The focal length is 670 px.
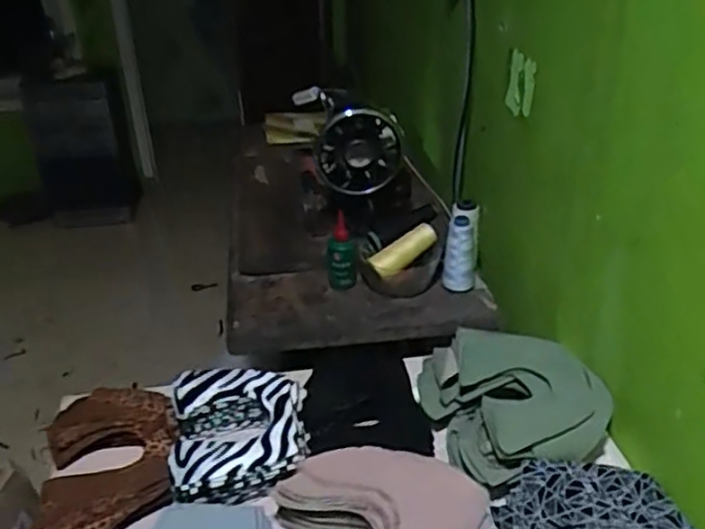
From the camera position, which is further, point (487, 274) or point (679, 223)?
point (487, 274)

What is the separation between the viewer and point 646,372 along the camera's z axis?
26.12 inches

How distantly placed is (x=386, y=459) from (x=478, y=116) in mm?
630

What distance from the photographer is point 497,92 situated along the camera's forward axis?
999mm

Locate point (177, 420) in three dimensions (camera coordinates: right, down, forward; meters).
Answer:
(-0.191, 0.170, 0.726)

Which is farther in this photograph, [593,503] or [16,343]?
[16,343]

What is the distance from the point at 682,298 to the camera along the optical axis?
0.603 m

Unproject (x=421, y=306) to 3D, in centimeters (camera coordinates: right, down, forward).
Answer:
(9.9, 6.0, 96.2)

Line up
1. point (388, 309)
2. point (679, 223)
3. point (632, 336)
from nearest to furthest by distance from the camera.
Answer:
point (679, 223)
point (632, 336)
point (388, 309)

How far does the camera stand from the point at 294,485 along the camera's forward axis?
0.626 m

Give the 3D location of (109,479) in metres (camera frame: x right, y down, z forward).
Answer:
(-0.247, 0.218, 0.677)

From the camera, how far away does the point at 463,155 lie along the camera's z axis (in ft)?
3.705

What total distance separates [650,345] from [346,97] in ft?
2.206

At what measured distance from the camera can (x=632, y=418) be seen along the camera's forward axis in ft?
2.275

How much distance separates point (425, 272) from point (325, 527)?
1.431 feet

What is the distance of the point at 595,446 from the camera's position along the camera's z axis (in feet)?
2.193

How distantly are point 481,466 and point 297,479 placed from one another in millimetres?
180

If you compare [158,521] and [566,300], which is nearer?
[158,521]

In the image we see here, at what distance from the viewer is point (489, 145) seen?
108.4cm

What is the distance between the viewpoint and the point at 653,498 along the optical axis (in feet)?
2.035

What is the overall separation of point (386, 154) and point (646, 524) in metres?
0.612

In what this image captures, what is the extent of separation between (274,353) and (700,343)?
1.735ft

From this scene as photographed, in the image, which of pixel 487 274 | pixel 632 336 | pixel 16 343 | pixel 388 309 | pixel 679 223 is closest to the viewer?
pixel 679 223
